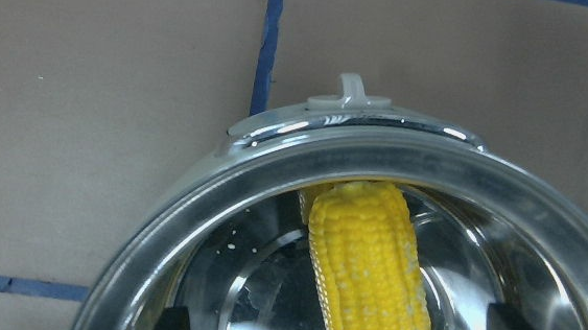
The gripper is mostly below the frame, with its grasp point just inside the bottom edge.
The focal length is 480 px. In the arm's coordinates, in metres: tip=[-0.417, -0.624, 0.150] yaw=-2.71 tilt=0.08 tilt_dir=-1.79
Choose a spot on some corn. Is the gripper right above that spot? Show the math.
Corn: at (361, 232)
Spot straight below the gripper: (317, 263)
Offset right in the picture ≈ 0.019 m
Offset up in the picture ≈ 0.015 m
Picture right, in the arm's axes = (cos(yaw), sin(yaw)) = (cos(-2.71), sin(-2.71)) = (-0.908, -0.418)
Picture up, in the arm's axes = (-sin(yaw), cos(yaw)) = (0.418, -0.908)
Move = offset right × picture right + offset up × picture up = 0.019 × (-0.908, -0.418) + 0.015 × (0.418, -0.908) = (-0.011, -0.022) m
Goal = tip + move = (-0.417, -0.624) + (-0.011, -0.022) = (-0.428, -0.646) m
Distance to move = √((-0.011)² + (-0.022)²) = 0.025 m
Lined up (within 0.02 m)? 0.025 ≥ 0.02, so no
